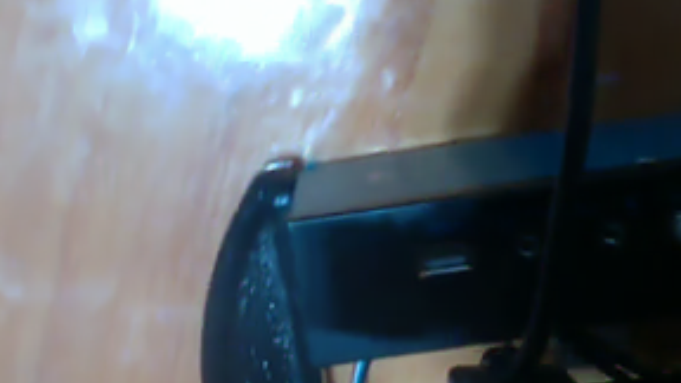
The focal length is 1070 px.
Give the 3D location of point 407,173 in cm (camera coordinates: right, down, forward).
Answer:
(2.0, -0.5, 32.0)

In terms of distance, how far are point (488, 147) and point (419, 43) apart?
44 mm

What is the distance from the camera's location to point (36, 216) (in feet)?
1.203

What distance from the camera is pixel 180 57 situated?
355 millimetres

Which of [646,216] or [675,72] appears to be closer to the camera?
[646,216]

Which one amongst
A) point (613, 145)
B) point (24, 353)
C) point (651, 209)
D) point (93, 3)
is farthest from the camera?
point (24, 353)

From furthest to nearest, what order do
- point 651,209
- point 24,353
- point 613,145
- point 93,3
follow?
point 24,353 → point 93,3 → point 613,145 → point 651,209

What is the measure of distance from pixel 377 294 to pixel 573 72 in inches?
4.40

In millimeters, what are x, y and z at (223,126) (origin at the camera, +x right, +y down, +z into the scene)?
(-40, -22, 360)

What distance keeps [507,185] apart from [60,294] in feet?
0.558

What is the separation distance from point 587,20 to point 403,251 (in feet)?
0.377

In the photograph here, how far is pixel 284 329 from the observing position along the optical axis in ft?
1.171

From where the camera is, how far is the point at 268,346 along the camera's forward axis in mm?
360

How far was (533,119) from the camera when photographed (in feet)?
1.181

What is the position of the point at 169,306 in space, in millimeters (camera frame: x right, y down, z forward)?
(-60, 40, 373)

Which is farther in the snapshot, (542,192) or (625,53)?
(625,53)

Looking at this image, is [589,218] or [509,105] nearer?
[589,218]

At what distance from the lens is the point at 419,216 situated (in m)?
0.285

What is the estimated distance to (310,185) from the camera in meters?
0.330

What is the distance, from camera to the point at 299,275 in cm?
28.8

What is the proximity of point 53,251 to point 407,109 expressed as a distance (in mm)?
131

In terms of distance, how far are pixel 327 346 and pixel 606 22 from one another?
0.147 m

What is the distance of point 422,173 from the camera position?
317 mm
